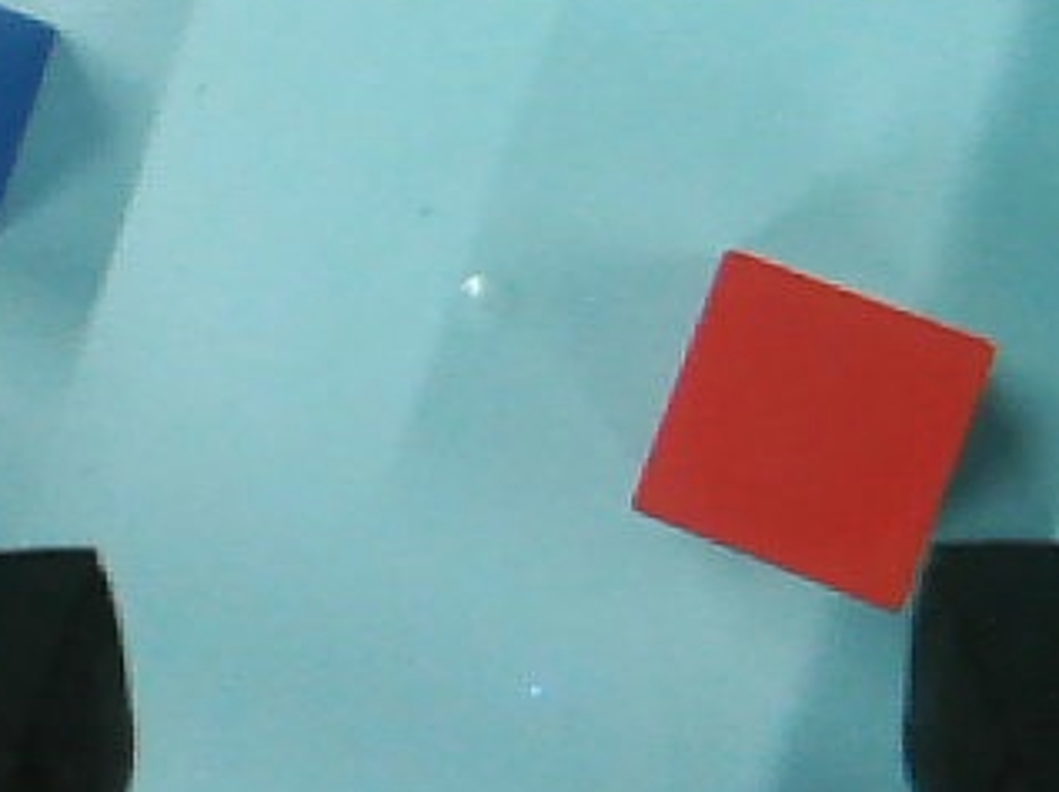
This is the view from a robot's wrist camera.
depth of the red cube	210 millimetres
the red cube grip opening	36 millimetres
